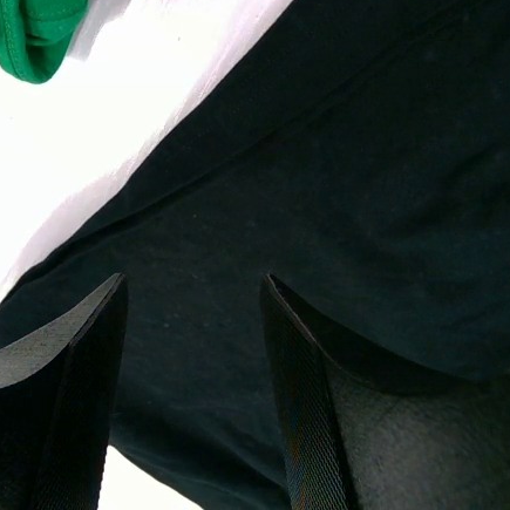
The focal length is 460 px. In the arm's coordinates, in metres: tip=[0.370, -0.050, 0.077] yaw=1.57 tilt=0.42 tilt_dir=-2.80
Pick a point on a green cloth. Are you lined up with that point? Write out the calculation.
Green cloth: at (7, 2)
Spot straight below the gripper: (215, 203)
Error right in the picture ≈ -0.061 m
Error up in the picture ≈ 0.082 m
Picture right, in the arm's axes = (cos(yaw), sin(yaw)) = (cos(1.57), sin(1.57)) = (0.001, 1.000)
Picture up, in the arm's axes = (-sin(yaw), cos(yaw)) = (-1.000, 0.001)
Move = error right · picture right + error up · picture up = -0.061 · (0.001, 1.000) + 0.082 · (-1.000, 0.001) = (-0.082, -0.061) m
Target = tip + move = (0.370, -0.050) + (-0.082, -0.061) = (0.288, -0.111) m
Length of the move = √((-0.082)² + (-0.061)²) = 0.102 m
Lined up (within 0.02 m)? 0.102 ≥ 0.02, so no
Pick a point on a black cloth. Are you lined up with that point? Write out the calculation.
Black cloth: at (380, 161)
Spot straight below the gripper: (215, 203)
Error right in the picture ≈ 0.067 m
Error up in the picture ≈ 0.025 m
Picture right, in the arm's axes = (cos(yaw), sin(yaw)) = (cos(1.57), sin(1.57)) = (0.001, 1.000)
Picture up, in the arm's axes = (-sin(yaw), cos(yaw)) = (-1.000, 0.001)
Move = error right · picture right + error up · picture up = 0.067 · (0.001, 1.000) + 0.025 · (-1.000, 0.001) = (-0.025, 0.067) m
Target = tip + move = (0.370, -0.050) + (-0.025, 0.067) = (0.345, 0.017) m
Length of the move = √((-0.025)² + 0.067²) = 0.072 m
Lined up (within 0.02 m)? 0.072 ≥ 0.02, so no
